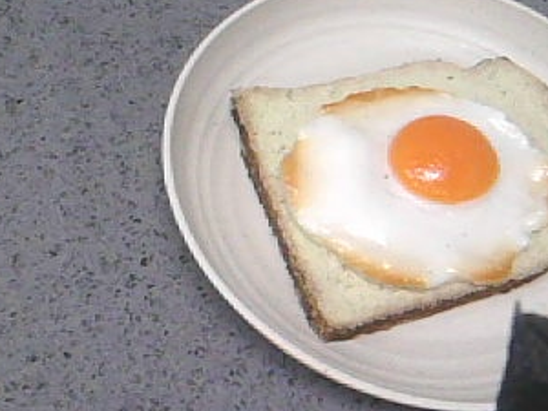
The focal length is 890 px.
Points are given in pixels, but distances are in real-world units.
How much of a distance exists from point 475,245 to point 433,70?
0.085 metres

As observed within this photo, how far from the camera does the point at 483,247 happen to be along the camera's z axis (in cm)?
32.8

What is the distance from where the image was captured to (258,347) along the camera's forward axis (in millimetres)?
320

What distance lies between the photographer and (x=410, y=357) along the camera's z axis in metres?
0.321

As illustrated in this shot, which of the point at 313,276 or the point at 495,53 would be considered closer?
the point at 313,276

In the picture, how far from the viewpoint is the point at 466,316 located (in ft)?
1.100

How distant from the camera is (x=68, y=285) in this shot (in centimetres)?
32.1

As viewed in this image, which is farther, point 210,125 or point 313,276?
point 210,125

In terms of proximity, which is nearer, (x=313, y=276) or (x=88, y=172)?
(x=313, y=276)

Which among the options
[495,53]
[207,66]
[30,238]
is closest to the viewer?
[30,238]

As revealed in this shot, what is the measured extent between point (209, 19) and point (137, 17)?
32mm

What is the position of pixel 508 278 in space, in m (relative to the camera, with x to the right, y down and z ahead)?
(0.084, 0.026, 0.328)

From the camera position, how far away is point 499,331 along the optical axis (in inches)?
13.13

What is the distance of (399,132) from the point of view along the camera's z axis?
346 mm

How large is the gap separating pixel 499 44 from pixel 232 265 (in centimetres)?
16.2

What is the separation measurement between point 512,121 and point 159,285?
0.508 feet

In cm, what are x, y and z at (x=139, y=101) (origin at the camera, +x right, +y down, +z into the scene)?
(-5.6, -4.4, 37.1)

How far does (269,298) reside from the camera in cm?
32.0

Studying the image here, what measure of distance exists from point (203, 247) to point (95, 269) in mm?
43

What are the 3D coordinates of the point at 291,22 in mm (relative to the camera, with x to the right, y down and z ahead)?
(8, -79, 385)

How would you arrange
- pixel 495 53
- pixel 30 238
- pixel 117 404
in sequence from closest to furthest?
pixel 117 404
pixel 30 238
pixel 495 53

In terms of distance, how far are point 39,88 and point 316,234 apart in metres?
0.135

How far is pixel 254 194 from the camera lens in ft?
1.153
